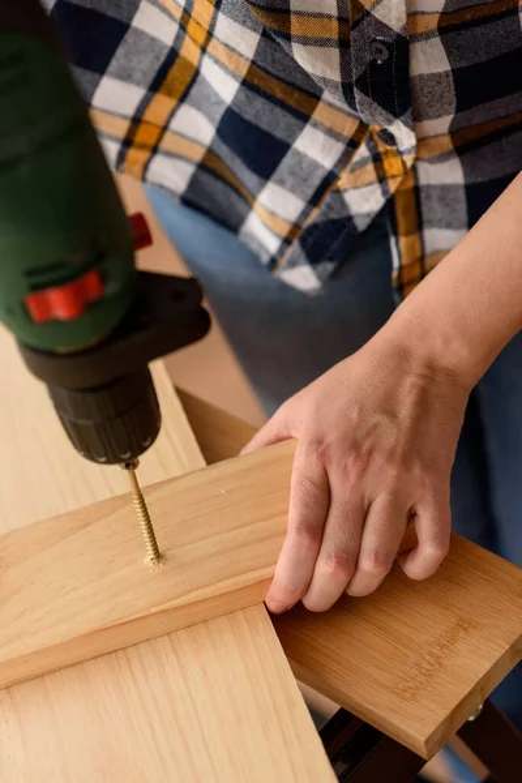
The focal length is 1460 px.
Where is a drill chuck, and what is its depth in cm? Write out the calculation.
Pixel: (110, 418)
Edge pixels: (61, 422), (159, 414)
Size in the image = sqrt((159 - 61)^2 + (422 - 414)^2) = 98 px
Actual size ≈ 4.2 cm
Distance = focal length * actual size / size in the image = 1460 * 4.2 / 98 = 62.6 cm
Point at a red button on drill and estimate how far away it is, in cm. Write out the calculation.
Pixel: (64, 299)
Edge pixels: (29, 313), (102, 283)
Size in the image = sqrt((102 - 29)^2 + (313 - 283)^2) = 79 px
Actual size ≈ 3.0 cm
Distance = focal length * actual size / size in the image = 1460 * 3.0 / 79 = 55.4 cm
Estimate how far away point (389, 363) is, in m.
0.77
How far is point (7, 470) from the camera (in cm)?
83.2
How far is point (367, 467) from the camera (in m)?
0.74
